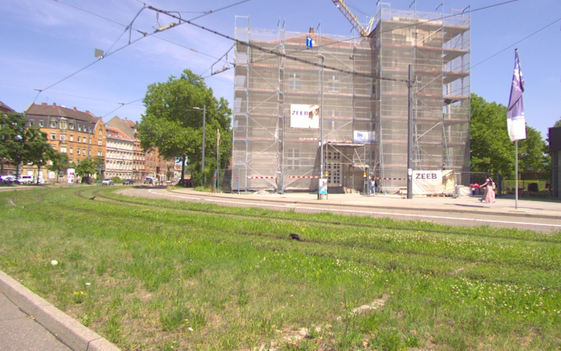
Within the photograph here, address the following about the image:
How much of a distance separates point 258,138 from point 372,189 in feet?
36.8

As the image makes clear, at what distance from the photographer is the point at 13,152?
201ft

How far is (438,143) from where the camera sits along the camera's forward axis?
117ft

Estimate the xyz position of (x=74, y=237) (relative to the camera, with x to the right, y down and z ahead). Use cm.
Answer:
(-487, 141, 988)

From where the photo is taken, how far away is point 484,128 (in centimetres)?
5760

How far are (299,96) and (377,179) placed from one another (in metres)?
9.69

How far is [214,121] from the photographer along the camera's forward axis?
63.8 metres

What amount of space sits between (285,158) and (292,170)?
3.89 feet

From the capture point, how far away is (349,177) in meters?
36.0

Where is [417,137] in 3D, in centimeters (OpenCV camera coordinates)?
(1225, -333, 3569)

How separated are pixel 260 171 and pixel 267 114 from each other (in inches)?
190

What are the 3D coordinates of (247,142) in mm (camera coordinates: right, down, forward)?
(-2684, -2678, 33647)

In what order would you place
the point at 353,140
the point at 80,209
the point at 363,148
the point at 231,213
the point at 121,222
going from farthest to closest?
the point at 353,140 > the point at 363,148 > the point at 80,209 > the point at 231,213 > the point at 121,222

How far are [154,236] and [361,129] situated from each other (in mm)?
28734

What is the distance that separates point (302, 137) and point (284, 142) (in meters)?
2.44

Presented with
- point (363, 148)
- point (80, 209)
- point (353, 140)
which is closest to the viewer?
point (80, 209)

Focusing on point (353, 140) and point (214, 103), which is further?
point (214, 103)

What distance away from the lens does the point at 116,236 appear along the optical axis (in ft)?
32.3

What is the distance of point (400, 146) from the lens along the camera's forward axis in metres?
35.2

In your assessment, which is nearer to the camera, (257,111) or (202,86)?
(257,111)

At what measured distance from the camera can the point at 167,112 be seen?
59.5 meters

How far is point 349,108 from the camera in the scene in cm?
3622

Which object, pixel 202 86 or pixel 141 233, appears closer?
pixel 141 233
